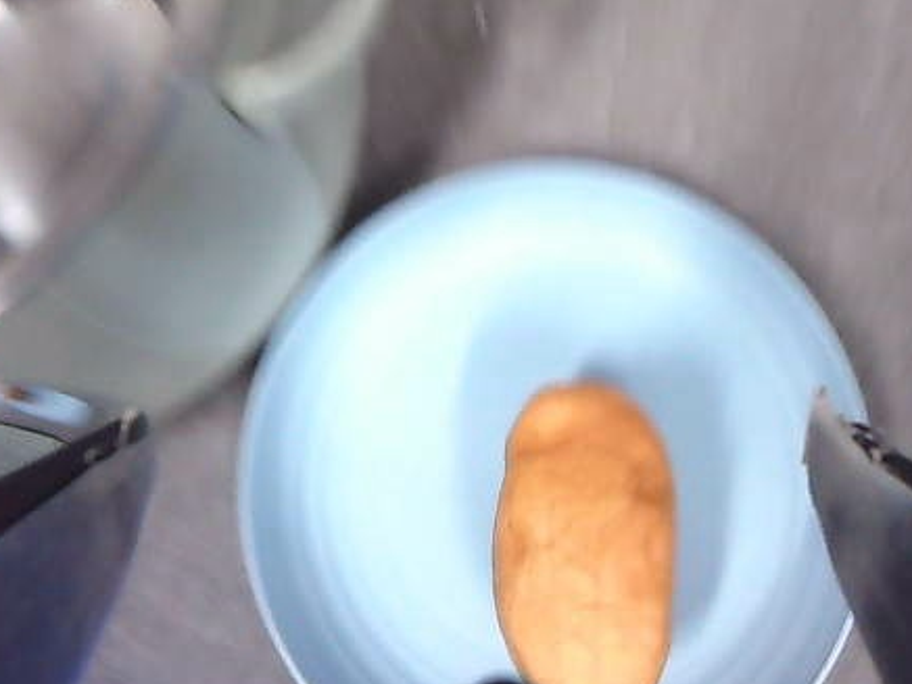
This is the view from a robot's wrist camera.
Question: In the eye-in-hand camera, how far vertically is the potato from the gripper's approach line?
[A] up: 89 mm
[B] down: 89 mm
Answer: [B]

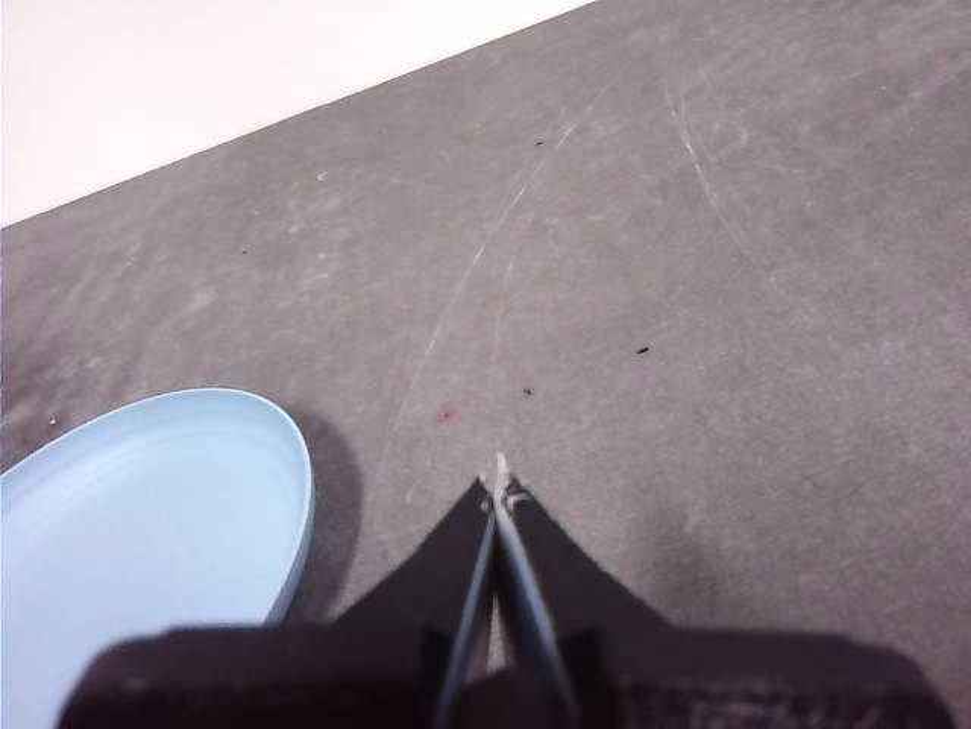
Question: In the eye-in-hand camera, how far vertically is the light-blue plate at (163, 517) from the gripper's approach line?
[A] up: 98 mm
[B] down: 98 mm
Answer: [B]

